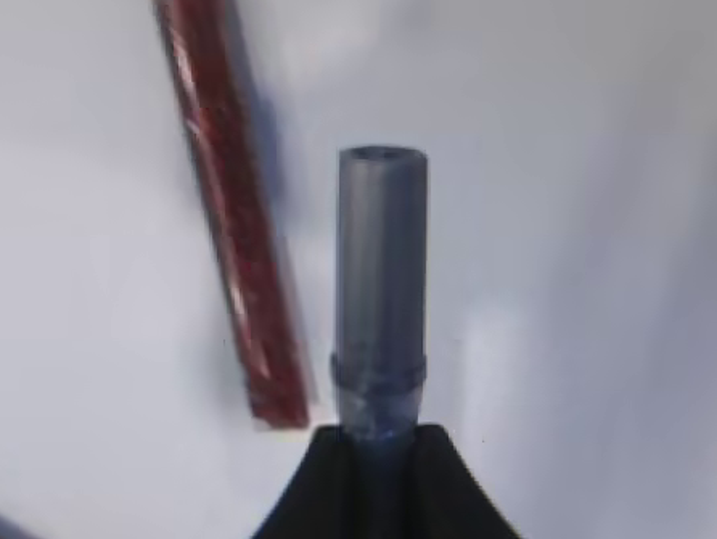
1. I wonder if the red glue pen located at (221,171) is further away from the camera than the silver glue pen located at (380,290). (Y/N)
Y
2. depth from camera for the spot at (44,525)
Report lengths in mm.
207
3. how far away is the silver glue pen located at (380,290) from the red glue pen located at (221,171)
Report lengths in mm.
78
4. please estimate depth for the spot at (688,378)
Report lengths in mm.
185
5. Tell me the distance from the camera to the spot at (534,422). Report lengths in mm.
191
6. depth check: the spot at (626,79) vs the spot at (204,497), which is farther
spot at (204,497)
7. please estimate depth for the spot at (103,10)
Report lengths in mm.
174
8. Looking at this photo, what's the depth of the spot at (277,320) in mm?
180
